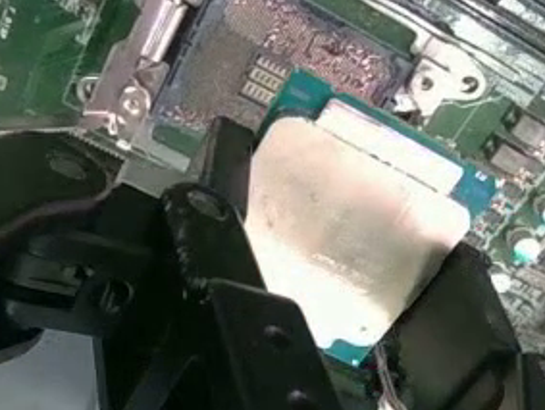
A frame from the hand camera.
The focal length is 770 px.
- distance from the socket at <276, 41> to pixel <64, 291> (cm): 13
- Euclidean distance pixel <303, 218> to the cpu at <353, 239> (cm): 1
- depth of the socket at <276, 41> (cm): 22
